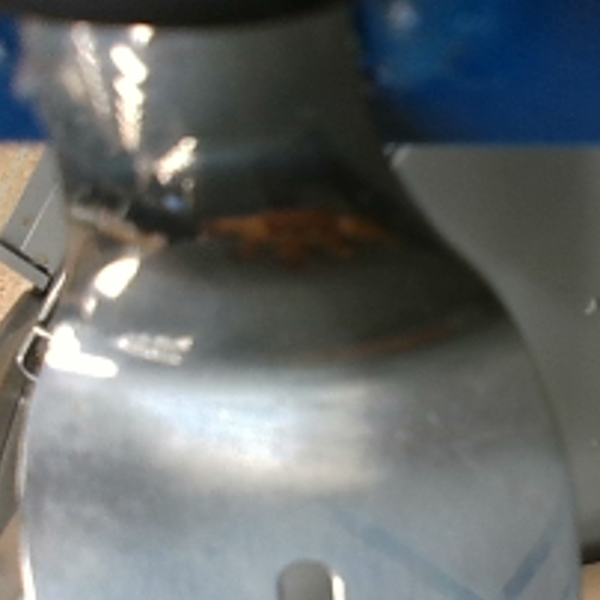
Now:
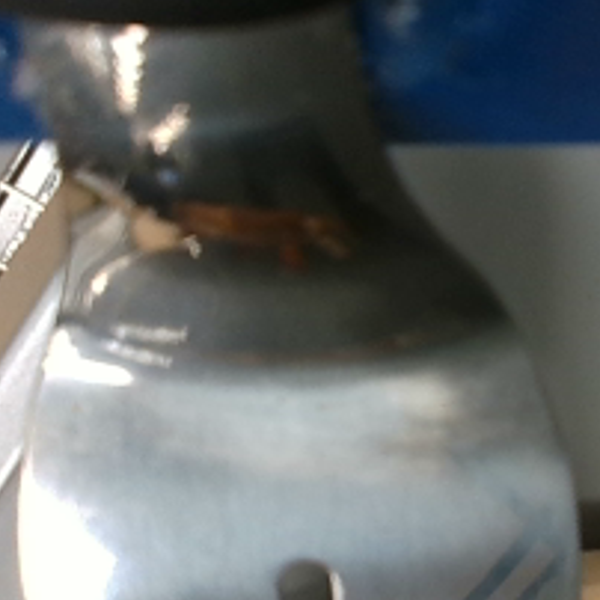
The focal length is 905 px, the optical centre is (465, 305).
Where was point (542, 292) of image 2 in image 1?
out of view
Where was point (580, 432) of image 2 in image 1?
out of view
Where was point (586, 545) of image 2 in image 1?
out of view
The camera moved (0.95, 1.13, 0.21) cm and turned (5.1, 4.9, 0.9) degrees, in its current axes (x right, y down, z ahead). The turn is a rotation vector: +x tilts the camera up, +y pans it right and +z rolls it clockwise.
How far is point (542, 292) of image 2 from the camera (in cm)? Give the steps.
Same point in image 1: out of view, so can't triangulate
Estimated depth ≈ 13.0 cm
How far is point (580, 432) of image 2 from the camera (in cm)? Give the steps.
Same point in image 1: out of view, so can't triangulate
Estimated depth ≈ 13.7 cm
